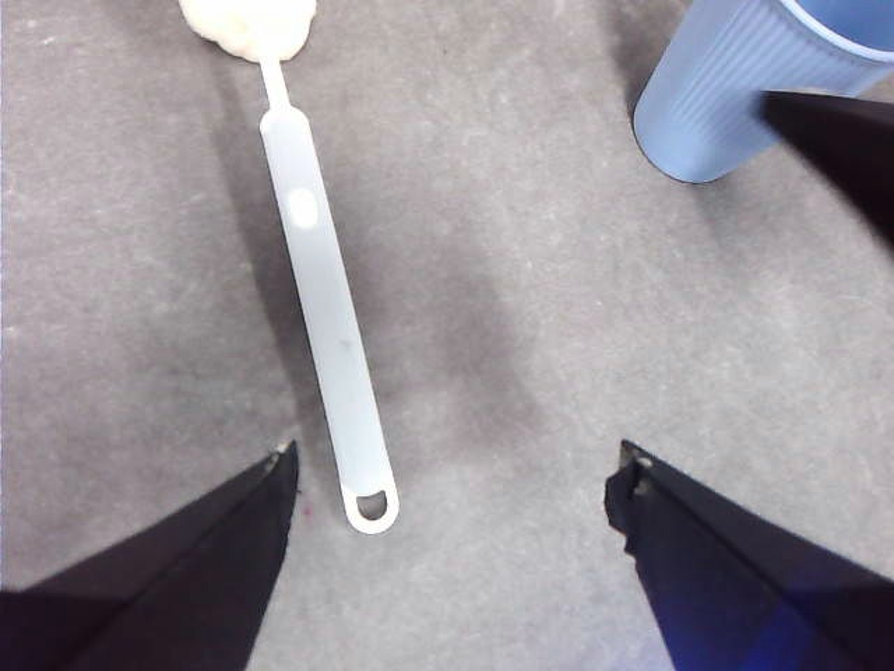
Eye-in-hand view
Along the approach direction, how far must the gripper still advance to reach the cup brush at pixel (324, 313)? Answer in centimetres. That'd be 12.0 centimeters.
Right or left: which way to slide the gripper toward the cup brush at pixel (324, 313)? Should be left.
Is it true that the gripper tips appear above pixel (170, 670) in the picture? Yes.
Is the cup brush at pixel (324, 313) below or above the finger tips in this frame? In the frame, the cup brush at pixel (324, 313) is above the finger tips.
